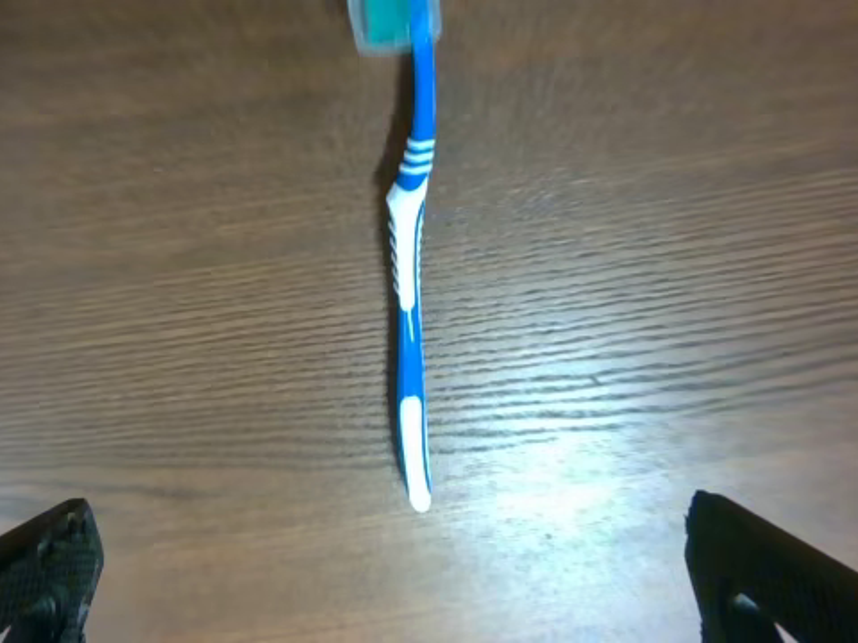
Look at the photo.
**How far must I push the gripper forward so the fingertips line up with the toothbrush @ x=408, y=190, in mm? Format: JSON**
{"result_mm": 104}

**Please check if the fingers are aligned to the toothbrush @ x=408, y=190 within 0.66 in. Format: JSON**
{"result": false}

